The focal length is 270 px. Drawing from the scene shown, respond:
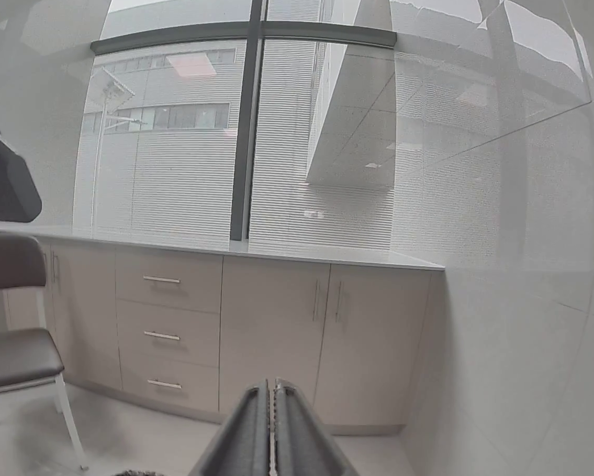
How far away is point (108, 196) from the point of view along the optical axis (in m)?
1.455

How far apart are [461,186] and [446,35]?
61.7cm

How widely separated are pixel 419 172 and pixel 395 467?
48.99 inches

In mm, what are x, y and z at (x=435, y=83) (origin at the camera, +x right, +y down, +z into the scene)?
(591, -638, 989)

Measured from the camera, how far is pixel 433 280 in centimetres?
94.6

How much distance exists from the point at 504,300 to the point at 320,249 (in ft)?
2.372

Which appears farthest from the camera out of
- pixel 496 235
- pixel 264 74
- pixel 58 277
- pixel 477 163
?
pixel 264 74

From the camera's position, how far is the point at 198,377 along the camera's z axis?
3.149 ft

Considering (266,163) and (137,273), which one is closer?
(137,273)

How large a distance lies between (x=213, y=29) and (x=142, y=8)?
66.9cm

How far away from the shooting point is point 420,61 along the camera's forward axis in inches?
43.62

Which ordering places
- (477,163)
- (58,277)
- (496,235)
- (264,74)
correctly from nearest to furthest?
(496,235) < (477,163) < (58,277) < (264,74)

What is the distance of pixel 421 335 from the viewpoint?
959mm

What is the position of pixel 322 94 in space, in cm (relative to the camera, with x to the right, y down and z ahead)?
(15.4, -80.5, 142.7)

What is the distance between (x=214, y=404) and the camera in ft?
3.180

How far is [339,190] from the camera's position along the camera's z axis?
4.726 ft

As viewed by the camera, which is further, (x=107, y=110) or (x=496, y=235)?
(x=107, y=110)

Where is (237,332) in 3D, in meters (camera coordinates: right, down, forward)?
(-0.214, 0.348, 0.948)

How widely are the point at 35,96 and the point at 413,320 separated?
7.173 ft

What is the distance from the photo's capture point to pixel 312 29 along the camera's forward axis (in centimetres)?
137.5

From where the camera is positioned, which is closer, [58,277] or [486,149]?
[486,149]

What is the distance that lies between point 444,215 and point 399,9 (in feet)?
4.195

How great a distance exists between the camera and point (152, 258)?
92.5cm
